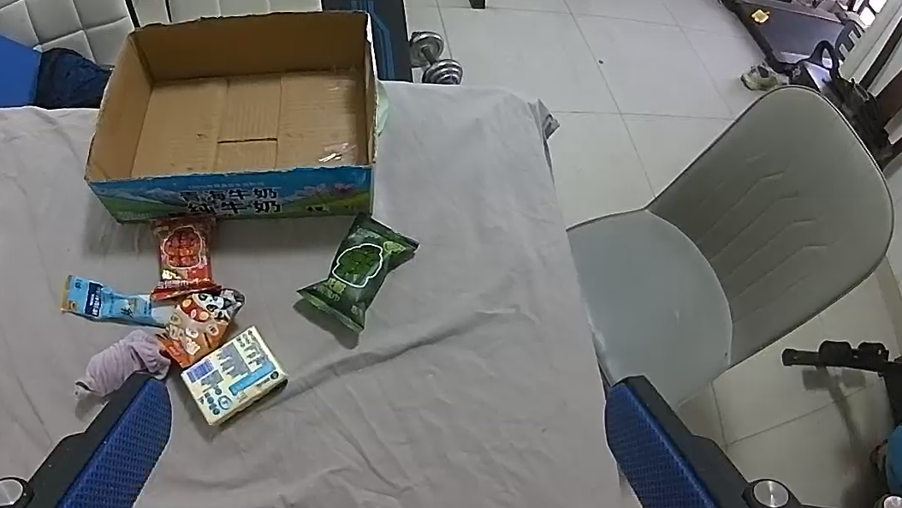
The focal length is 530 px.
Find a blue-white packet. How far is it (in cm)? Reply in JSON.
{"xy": [104, 302], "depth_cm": 53.6}
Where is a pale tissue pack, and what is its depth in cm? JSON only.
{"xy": [234, 373], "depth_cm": 48.2}
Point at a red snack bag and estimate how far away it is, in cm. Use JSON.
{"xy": [186, 253], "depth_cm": 56.3}
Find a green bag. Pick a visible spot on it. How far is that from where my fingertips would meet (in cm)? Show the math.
Where the fingertips would meet: at (393, 372), depth ≈ 12.9 cm
Green bag: at (359, 272), depth ≈ 55.1 cm
Ahead = object depth − fingertip depth = 55.1 − 12.9 = 42.2 cm
Right of the fingertips ≈ -3.3 cm
Down from the fingertips ≈ 1.2 cm
Distance = √(ahead² + right² + down²) = √(42.2² + (-3.3)² + 1.2²) = 42.3 cm
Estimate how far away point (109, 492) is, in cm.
8.2
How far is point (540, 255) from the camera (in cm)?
61.0
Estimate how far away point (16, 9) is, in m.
0.947
